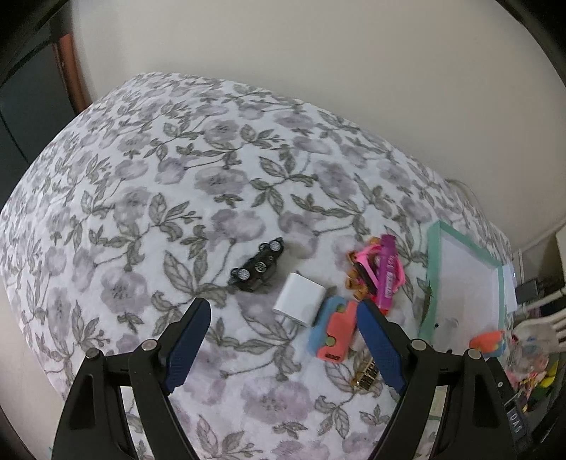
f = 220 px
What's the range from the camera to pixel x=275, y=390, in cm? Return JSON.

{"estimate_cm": 18.8}

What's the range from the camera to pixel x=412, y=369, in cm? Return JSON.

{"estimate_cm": 6.0}

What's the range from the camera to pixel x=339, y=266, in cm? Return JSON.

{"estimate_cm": 25.8}

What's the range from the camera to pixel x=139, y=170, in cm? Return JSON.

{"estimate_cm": 27.5}

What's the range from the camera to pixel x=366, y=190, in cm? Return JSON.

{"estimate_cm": 31.4}

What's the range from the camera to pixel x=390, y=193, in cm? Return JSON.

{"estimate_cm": 32.5}

